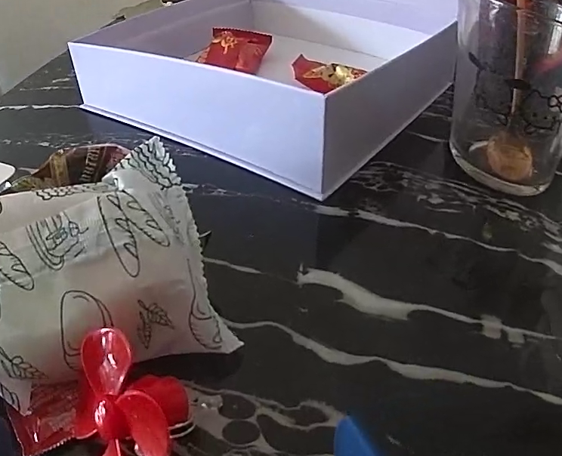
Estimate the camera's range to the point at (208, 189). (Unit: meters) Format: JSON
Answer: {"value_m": 0.254}
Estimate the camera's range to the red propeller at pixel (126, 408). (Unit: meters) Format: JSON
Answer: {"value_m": 0.118}
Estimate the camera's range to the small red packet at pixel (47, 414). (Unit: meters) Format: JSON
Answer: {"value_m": 0.139}
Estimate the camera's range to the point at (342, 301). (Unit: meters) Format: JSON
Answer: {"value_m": 0.194}
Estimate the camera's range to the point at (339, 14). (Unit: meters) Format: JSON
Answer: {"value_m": 0.407}
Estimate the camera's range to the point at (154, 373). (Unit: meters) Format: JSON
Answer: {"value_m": 0.165}
